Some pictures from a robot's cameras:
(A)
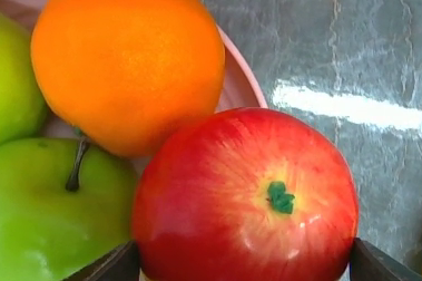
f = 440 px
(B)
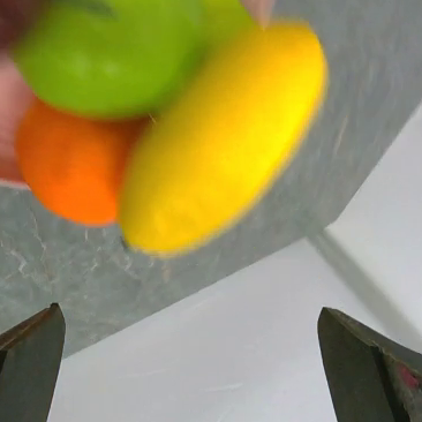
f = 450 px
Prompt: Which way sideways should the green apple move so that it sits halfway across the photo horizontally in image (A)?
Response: Right.

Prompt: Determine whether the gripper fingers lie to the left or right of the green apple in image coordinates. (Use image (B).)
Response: Right.

